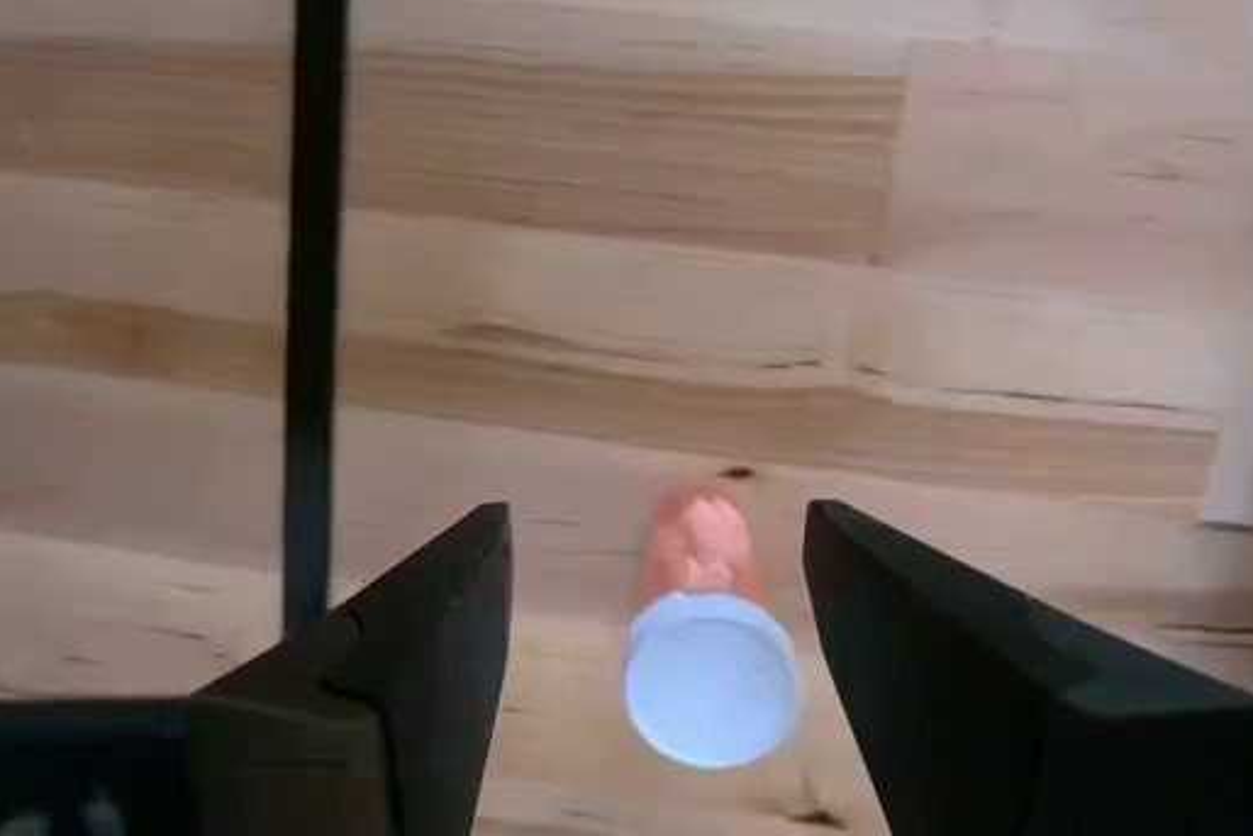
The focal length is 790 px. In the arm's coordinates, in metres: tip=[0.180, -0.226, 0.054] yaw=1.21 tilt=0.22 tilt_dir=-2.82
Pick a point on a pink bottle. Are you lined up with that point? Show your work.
Pink bottle: at (708, 630)
Spot straight below the gripper: (687, 428)
Gap right in the image: about 0.005 m
Gap up in the image: about -0.016 m
Image right, in the arm's axes = (cos(yaw), sin(yaw)) = (cos(1.21), sin(1.21)) = (0.353, 0.936)
Image up, in the arm's axes = (-sin(yaw), cos(yaw)) = (-0.936, 0.353)
Move = gap right * image right + gap up * image up = 0.005 * (0.353, 0.936) + (-0.016) * (-0.936, 0.353) = (0.017, -0.001) m
Target = tip + move = (0.180, -0.226) + (0.017, -0.001) = (0.197, -0.227) m
Distance to move = sqrt(0.017^2 + (-0.001)^2) = 0.017 m
Lined up (within 0.02 m)? 0.017 < 0.02, so yes
